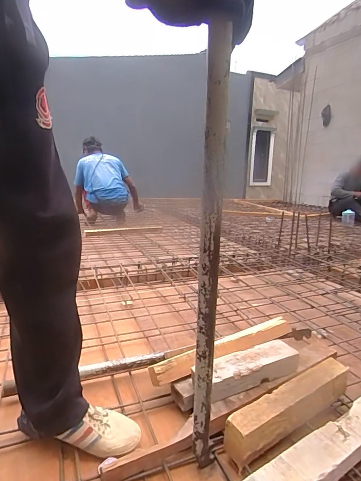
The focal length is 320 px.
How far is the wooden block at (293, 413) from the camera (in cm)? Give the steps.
Edges: (225, 450), (343, 364)
Actual size ≈ 30.9 cm
Size in pixels = √((343 − 225)² + (450 − 364)²) = 146 px
Distance from the camera = focal length × actual size ÷ size in pixels = 320 × 30.9 ÷ 146 = 67.7 cm
